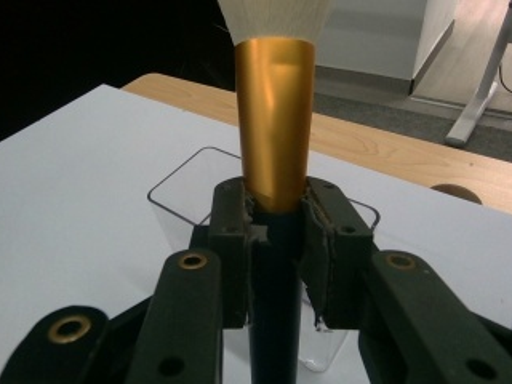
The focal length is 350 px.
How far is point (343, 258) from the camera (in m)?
0.073
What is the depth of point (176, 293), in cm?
6.0
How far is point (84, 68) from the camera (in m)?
1.116
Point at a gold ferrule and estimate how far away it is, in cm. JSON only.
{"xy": [276, 60], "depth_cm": 7.9}
